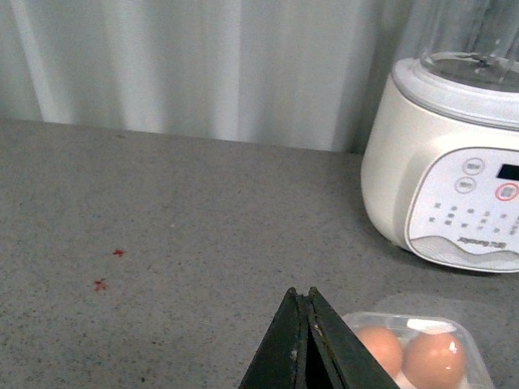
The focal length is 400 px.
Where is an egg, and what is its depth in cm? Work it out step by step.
Location: (434, 367)
Opposite edges: (403, 362), (465, 362)
Span in pixels = 465 - 403 = 62 px
True span ~ 4.1 cm
Distance = focal length * true span / span in pixels = 400 * 4.1 / 62 = 26.5 cm
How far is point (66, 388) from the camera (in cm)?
28.4
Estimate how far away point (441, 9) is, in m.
0.39
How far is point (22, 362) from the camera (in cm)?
29.9
